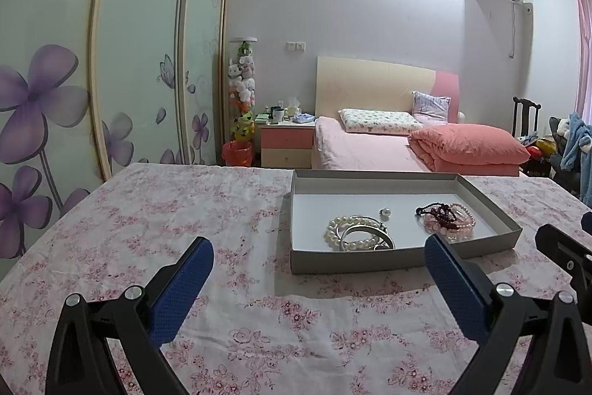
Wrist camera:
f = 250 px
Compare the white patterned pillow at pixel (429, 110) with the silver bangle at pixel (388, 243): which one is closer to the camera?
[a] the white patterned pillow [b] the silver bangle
b
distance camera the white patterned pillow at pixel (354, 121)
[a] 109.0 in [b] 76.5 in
b
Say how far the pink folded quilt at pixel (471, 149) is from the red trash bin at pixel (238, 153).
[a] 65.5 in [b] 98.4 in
a
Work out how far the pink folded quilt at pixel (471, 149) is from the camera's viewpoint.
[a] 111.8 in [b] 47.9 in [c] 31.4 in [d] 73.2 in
b
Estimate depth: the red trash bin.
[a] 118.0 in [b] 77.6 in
b
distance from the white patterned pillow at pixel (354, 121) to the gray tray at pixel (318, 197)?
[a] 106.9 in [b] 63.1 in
b
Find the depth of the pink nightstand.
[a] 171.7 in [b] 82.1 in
b
